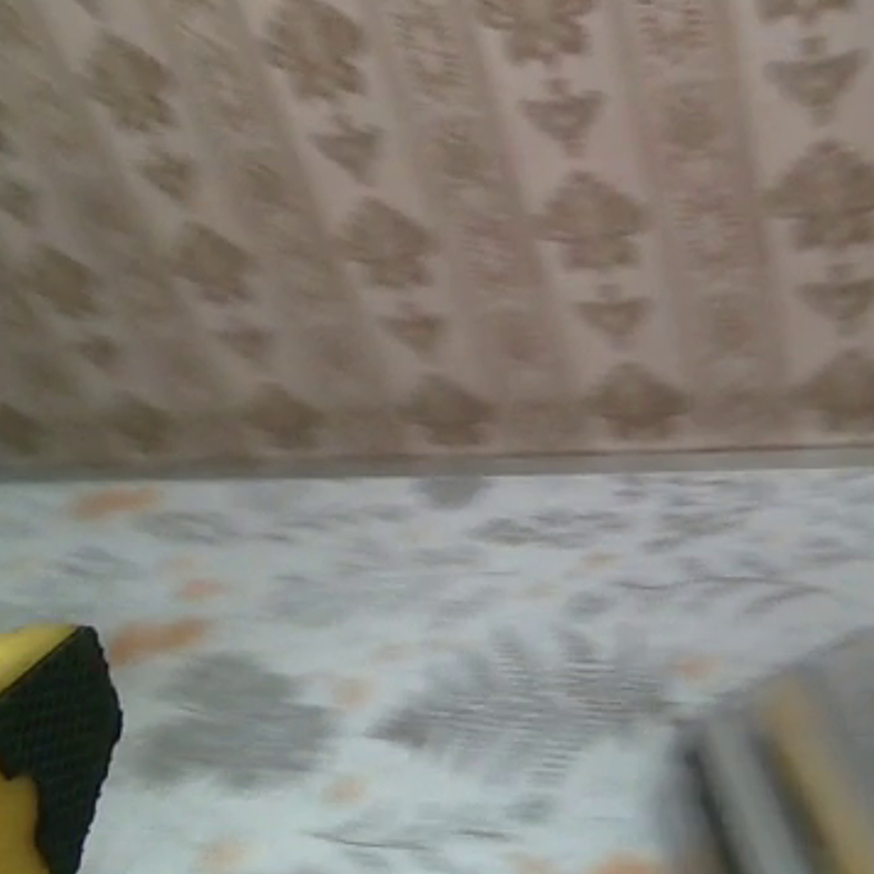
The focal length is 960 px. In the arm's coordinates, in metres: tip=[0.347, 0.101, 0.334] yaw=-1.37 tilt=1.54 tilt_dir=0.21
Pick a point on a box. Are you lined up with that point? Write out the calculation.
Box: pixel (858, 767)
Spot straight below the gripper: below the picture
Offset right in the picture: about 0.048 m
Offset up in the picture: about 0.176 m
Picture right, in the arm's axes = (cos(yaw), sin(yaw)) = (cos(-1.37), sin(-1.37)) = (0.199, -0.980)
Picture up, in the arm's axes = (-sin(yaw), cos(yaw)) = (0.980, 0.199)
Move = offset right * picture right + offset up * picture up = 0.048 * (0.199, -0.980) + 0.176 * (0.980, 0.199) = (0.182, -0.012) m
Goal = tip + move = (0.347, 0.101) + (0.182, -0.012) = (0.529, 0.089) m
Distance to move = sqrt(0.182^2 + (-0.012)^2) = 0.182 m
Lined up (within 0.02 m)? 0.182 >= 0.02, so no
